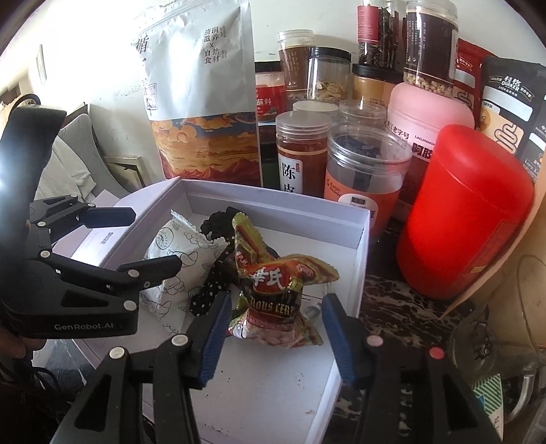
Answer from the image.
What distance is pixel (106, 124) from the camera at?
689 millimetres.

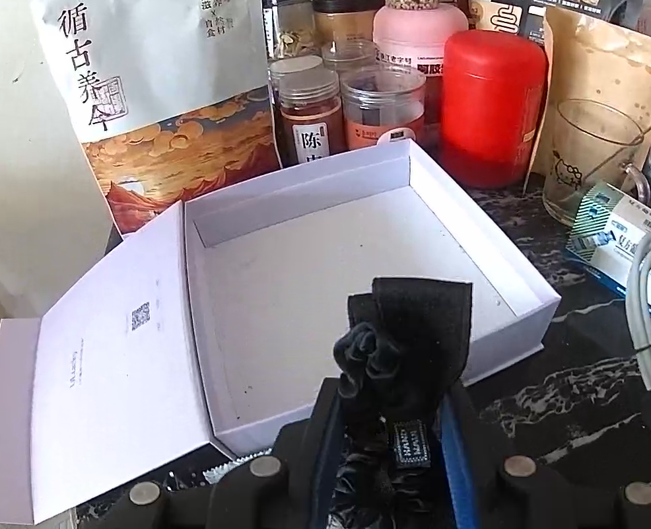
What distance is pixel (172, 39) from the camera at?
273 millimetres.

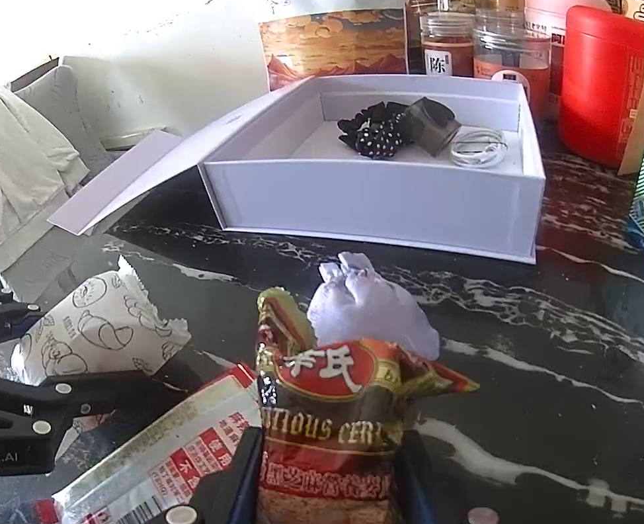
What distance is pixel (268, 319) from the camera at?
127 millimetres.

